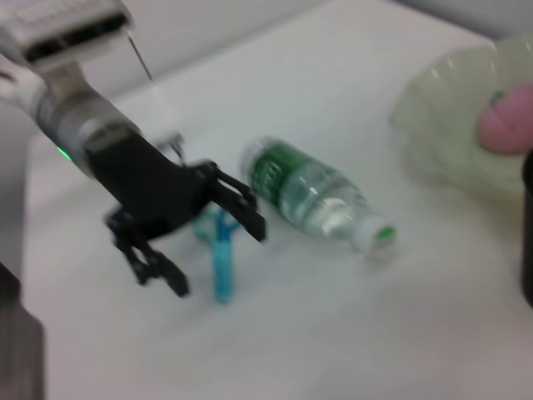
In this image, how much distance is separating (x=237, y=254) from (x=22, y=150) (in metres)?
0.561

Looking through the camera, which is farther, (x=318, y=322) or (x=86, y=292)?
(x=86, y=292)

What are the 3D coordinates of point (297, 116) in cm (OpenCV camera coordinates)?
(3.2, -10.4, 62.3)

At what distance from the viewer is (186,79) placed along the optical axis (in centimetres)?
81.8

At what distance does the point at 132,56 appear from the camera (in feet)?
2.731

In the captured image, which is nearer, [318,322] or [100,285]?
[318,322]

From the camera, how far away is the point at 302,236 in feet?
1.510

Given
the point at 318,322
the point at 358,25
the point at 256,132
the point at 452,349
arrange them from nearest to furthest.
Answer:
the point at 452,349, the point at 318,322, the point at 256,132, the point at 358,25

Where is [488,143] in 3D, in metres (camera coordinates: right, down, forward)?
(0.192, -0.051, 0.451)

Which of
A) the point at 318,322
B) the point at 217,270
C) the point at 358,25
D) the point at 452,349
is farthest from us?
the point at 358,25

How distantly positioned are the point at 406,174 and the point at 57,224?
403 mm

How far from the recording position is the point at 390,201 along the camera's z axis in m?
0.459

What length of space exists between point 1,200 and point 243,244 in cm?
61.2

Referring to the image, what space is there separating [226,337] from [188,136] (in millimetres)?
340

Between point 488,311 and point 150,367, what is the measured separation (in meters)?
0.255

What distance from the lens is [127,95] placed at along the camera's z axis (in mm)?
851

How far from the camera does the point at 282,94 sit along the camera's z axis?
0.678 metres

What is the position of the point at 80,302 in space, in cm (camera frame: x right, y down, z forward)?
(-18.2, 9.6, 48.3)

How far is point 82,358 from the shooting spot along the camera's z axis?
42.9cm

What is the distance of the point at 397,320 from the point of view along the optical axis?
36.5cm

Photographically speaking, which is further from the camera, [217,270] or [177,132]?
[177,132]

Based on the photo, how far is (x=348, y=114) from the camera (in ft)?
1.940

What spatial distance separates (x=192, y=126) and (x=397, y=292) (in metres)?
0.401
